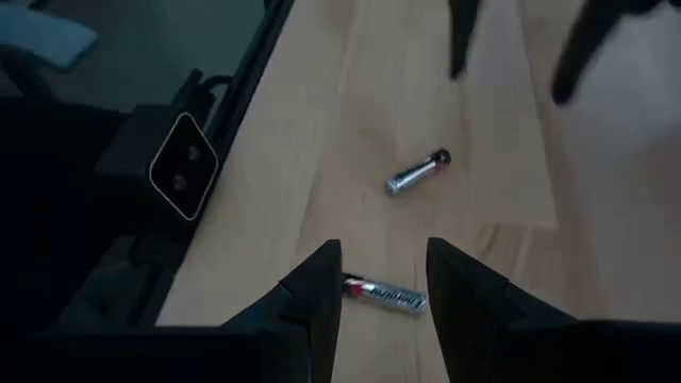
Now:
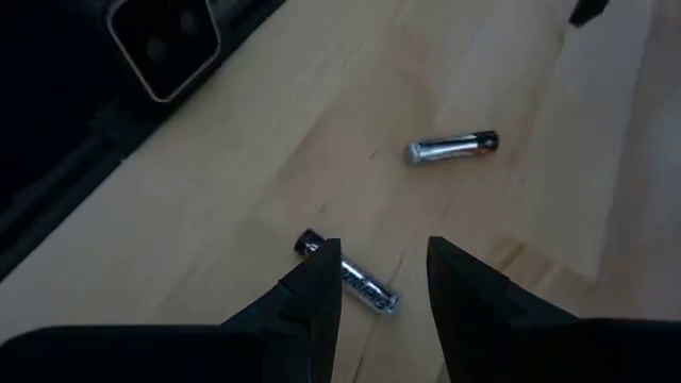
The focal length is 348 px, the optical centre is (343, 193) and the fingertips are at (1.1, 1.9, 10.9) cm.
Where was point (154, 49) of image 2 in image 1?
[178, 182]
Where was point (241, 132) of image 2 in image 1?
[257, 218]
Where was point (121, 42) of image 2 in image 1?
[159, 187]
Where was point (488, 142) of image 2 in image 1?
[442, 157]
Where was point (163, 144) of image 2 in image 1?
[201, 250]
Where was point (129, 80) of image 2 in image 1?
[165, 212]
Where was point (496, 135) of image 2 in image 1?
[445, 151]
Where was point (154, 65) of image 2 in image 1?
[181, 194]
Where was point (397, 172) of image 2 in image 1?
[384, 204]
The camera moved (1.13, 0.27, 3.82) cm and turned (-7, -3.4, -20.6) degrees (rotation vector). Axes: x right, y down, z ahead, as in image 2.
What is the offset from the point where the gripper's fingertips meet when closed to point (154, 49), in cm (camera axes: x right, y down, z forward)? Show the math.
Match in image 1: (178, 182)
Lens distortion: small
Without the rotation = (178, 182) rotated by (7, 3.4, 20.6) degrees = (221, 87)
Shift in x = 221 − 154 = 67 px
Pixels from centre = 221 − 343 = -122 px
Depth = (focal length × move right − pixels from centre × move ahead) / shift = (348 × 1.13 − (-122) × 3.82) / 67 = (393.24 − (-466.04)) / 67 = 859.28 / 67 = 12.8 cm
Right of the camera = (x − centre x) × depth / focal length = (154 − 343) × 12.8 / 348 = -7.0 cm
Down from the camera = (y − centre y) × depth / focal length = (49 − 193) × 12.8 / 348 = -5.3 cm
Offset = (right, down, depth) − fingertips = (-7.0, -5.3, 12.8) − (1.1, 1.9, 10.9) = (-8.1, -7.2, 1.9) cm
If I closed now, would that point be between the fingertips? no
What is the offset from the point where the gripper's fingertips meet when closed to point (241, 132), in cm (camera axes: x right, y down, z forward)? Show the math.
Match in image 1: (257, 218)
Lens distortion: small
Without the rotation = (257, 218) rotated by (7, 3.4, 20.6) degrees = (282, 148)
Shift in x = 282 − 241 = 41 px
Pixels from centre = 282 − 343 = -61 px
Depth = (focal length × move right − pixels from centre × move ahead) / shift = (348 × 1.13 − (-61) × 3.82) / 41 = (393.24 − (-233.02)) / 41 = 626.26 / 41 = 15.3 cm
Right of the camera = (x − centre x) × depth / focal length = (241 − 343) × 15.3 / 348 = -4.5 cm
Down from the camera = (y − centre y) × depth / focal length = (132 − 193) × 15.3 / 348 = -2.7 cm
Offset = (right, down, depth) − fingertips = (-4.5, -2.7, 15.3) − (1.1, 1.9, 10.9) = (-5.6, -4.6, 4.4) cm
If I closed now, would that point be between the fingertips? no
